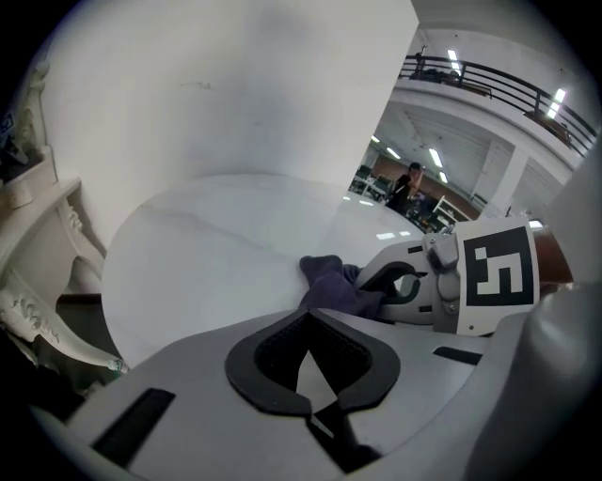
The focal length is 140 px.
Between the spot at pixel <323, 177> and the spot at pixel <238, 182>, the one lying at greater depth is the spot at pixel <323, 177>.
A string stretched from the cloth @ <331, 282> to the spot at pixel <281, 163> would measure 21.7 in.
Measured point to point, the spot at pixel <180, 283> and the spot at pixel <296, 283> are 6.2 in apart.
